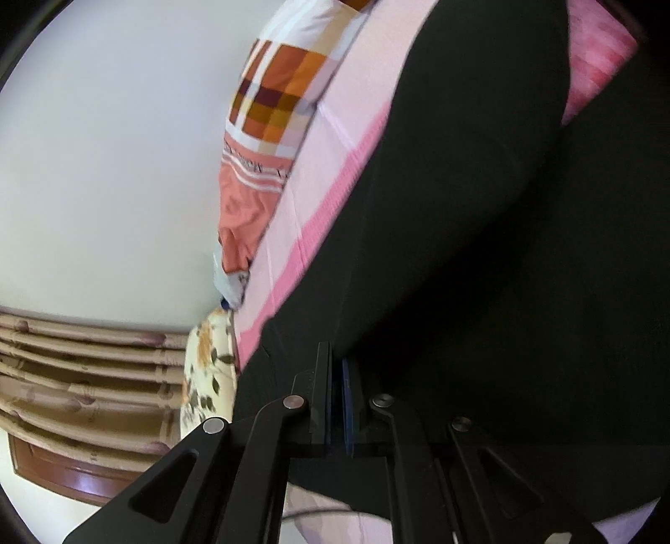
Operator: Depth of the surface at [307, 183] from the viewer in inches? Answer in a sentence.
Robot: I'd estimate 14.1 in.
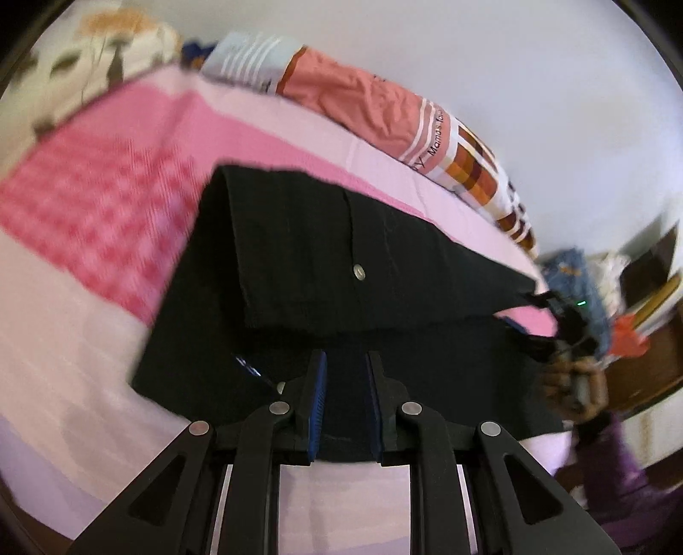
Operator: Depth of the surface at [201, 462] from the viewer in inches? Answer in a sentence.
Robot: I'd estimate 2.0 in.
